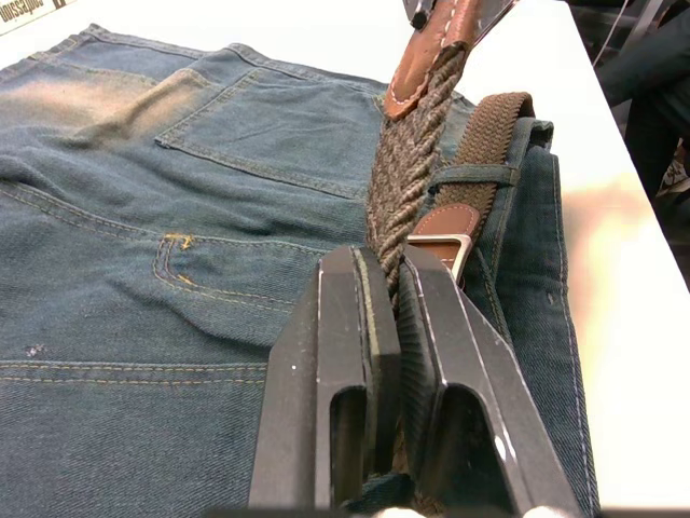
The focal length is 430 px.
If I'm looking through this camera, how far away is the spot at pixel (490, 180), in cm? Roughly 21.4 centimeters from the viewpoint.
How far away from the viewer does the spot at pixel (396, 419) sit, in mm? Looks like 64 millimeters.
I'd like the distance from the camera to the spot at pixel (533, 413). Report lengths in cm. About 5.6 centimeters from the camera.
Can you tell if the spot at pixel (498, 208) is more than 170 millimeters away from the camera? Yes
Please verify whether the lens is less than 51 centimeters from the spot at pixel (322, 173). Yes
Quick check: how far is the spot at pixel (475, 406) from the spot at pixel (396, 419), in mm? Approximately 13 millimeters.
